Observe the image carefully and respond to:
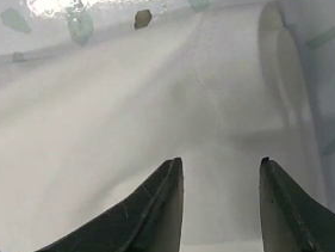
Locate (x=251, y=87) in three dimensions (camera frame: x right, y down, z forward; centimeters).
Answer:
(2.8, -1.3, 15.6)

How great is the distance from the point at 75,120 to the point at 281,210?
0.115m

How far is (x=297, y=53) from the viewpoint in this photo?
0.150 meters

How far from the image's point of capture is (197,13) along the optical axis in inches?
6.33

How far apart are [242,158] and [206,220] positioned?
0.031 meters

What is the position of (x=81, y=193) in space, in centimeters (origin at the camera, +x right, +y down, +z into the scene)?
(-3.6, 2.9, 20.5)

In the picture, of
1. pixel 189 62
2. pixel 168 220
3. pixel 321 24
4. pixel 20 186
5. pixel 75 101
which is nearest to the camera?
pixel 168 220

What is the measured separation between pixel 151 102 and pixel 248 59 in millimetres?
41

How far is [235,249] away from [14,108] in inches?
4.30

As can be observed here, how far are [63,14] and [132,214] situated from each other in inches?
4.30

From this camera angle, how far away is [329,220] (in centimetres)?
9.2

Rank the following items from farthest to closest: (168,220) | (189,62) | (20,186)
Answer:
(20,186) > (189,62) > (168,220)

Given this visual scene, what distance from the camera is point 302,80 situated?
5.98 inches

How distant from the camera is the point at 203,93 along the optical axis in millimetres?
165

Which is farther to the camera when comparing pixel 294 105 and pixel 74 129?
pixel 74 129

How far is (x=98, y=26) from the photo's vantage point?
0.588 ft

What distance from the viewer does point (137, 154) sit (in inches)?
7.24

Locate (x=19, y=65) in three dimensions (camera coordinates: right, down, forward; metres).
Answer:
(-0.060, -0.025, 0.200)

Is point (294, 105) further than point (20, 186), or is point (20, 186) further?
point (20, 186)

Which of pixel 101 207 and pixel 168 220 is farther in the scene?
pixel 101 207

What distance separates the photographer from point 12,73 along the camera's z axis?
0.202m

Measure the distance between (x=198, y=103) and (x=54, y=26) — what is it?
0.217 ft

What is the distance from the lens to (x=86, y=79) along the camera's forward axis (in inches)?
7.33
